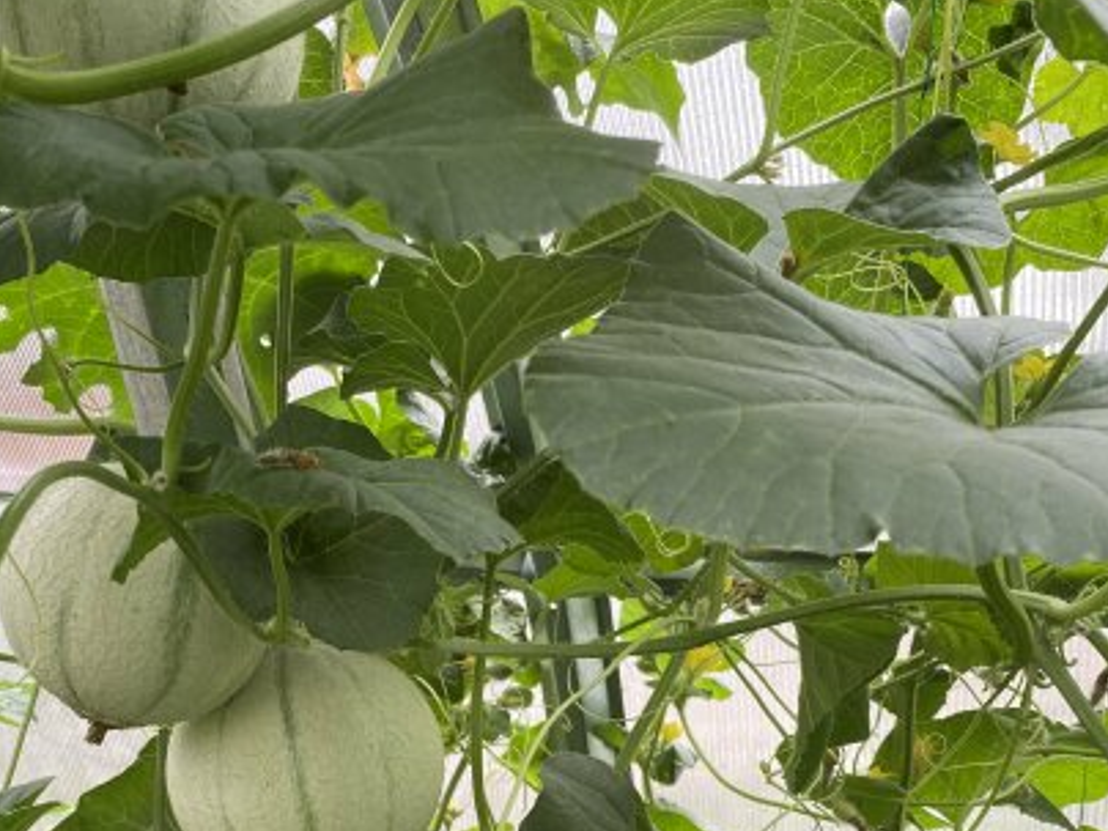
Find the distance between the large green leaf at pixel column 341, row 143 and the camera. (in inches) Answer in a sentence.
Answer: The large green leaf at pixel column 341, row 143 lies at roughly 34.0 inches from the camera.
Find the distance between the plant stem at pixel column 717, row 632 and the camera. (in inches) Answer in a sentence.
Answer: The plant stem at pixel column 717, row 632 lies at roughly 46.0 inches from the camera.
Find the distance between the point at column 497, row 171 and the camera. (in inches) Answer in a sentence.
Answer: The point at column 497, row 171 lies at roughly 33.3 inches from the camera.
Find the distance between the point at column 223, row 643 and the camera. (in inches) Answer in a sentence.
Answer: The point at column 223, row 643 lies at roughly 42.5 inches from the camera.
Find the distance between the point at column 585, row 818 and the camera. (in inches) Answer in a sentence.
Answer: The point at column 585, row 818 lies at roughly 47.3 inches from the camera.
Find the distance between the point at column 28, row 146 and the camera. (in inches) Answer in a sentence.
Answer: The point at column 28, row 146 lies at roughly 33.7 inches from the camera.
